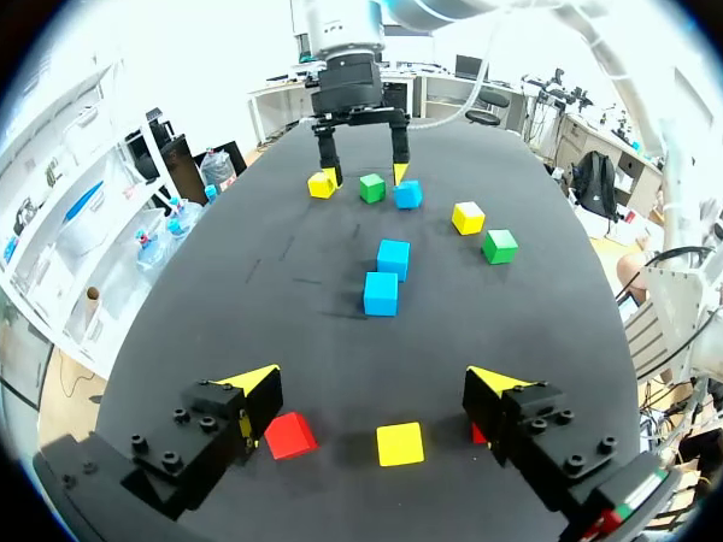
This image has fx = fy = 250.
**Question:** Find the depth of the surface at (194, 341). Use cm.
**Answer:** About 24 centimetres.

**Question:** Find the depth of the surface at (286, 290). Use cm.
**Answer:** About 27 centimetres.

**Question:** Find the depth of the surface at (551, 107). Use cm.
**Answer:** About 145 centimetres.

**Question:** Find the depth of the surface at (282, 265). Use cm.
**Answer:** About 30 centimetres.

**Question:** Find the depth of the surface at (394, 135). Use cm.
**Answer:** About 29 centimetres.

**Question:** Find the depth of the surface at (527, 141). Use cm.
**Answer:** About 199 centimetres.

